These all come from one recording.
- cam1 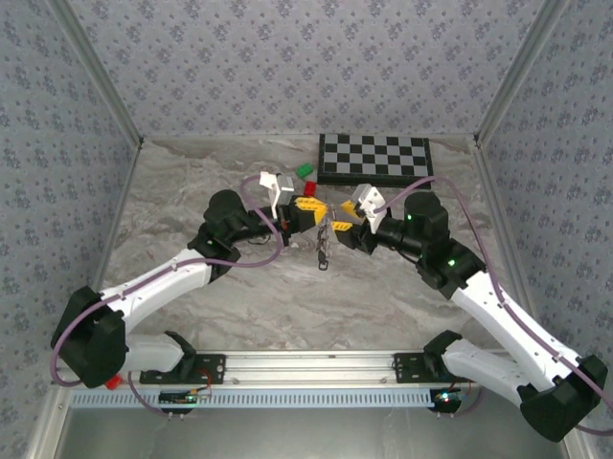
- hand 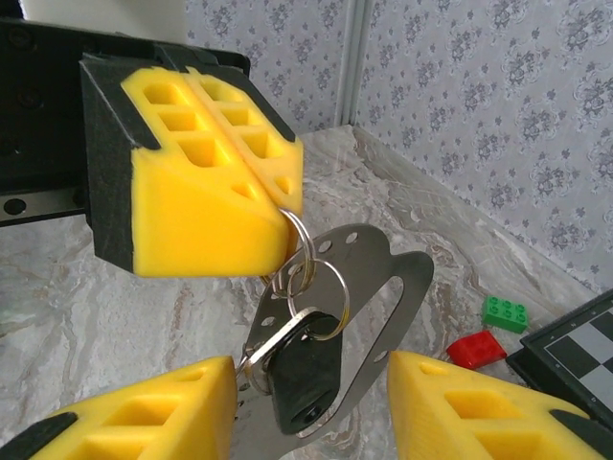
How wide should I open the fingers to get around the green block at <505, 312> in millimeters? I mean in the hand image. About 36 millimetres
